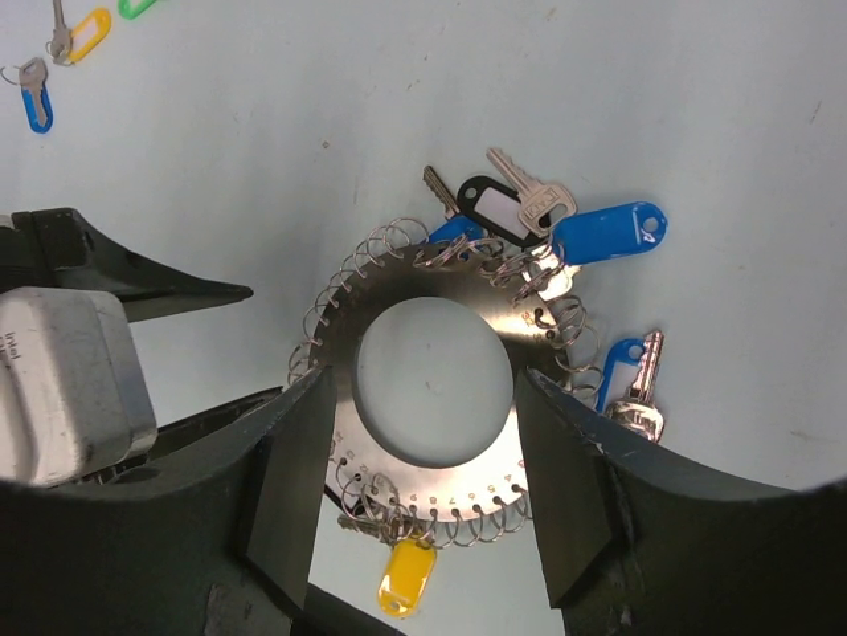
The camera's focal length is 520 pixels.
If the blue tag seen at [625, 231] drifted to the left in the image and the yellow tag seen at [404, 579] didn't move, would the two get closer horizontally?
yes

Imagine a barrier running down the left edge of the frame. Which would be nearer to it sideways, the yellow tag seen at [404, 579] or the blue tag seen at [625, 231]?
the yellow tag

